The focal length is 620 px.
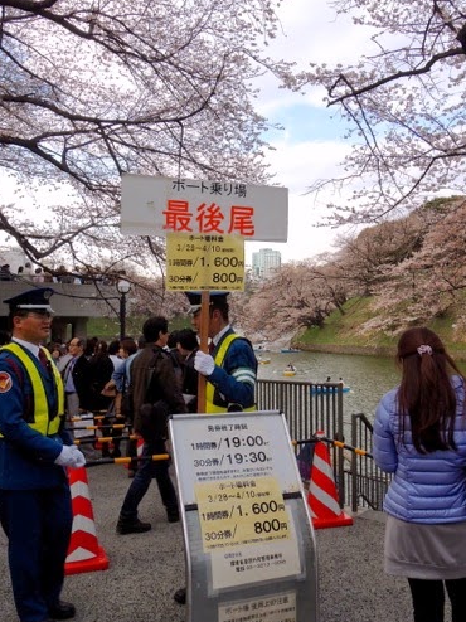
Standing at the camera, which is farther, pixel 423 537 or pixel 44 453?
pixel 44 453

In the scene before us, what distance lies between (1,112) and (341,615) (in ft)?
39.8

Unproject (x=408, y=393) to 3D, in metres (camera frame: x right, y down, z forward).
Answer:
(0.81, 0.38, 2.88)

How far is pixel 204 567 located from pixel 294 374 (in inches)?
719

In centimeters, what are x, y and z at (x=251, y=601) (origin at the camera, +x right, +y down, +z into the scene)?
(9, 146, 322)

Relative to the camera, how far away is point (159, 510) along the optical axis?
22.1ft

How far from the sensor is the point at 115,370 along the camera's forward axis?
9534 mm

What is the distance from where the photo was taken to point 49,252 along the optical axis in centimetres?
1465

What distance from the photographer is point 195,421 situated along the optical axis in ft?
11.4

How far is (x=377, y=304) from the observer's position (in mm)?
18688

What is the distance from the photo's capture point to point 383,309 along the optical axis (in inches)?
750

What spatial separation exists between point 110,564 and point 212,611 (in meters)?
2.17

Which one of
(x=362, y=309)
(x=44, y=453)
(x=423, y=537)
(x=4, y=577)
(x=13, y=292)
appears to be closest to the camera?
(x=423, y=537)

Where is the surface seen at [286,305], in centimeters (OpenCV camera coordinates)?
(308, -34, 3567)

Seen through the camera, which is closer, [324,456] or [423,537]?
[423,537]

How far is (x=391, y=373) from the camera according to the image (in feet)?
69.4

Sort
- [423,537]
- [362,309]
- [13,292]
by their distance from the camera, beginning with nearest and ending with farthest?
1. [423,537]
2. [362,309]
3. [13,292]

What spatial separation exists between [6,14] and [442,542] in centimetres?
971

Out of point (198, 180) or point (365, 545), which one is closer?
point (198, 180)

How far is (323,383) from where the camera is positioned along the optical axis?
320 inches

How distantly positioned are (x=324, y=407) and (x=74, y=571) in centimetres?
417

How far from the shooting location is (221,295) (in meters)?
4.27

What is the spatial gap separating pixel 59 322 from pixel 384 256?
89.4 feet
